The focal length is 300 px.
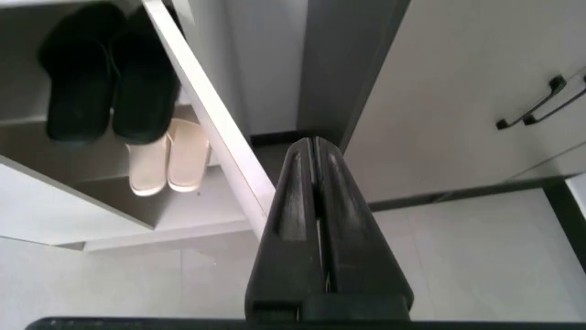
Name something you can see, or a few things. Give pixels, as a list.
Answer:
- bar handle (540,101)

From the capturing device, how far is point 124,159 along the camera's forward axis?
66.0 centimetres

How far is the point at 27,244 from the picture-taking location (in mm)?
897

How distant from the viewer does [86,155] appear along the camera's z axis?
629 millimetres

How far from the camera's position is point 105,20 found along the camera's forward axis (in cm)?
44.3

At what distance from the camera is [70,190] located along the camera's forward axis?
514 millimetres

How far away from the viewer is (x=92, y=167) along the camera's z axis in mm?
638

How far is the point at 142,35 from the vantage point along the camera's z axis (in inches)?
16.78

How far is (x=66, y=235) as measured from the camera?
75.9 cm
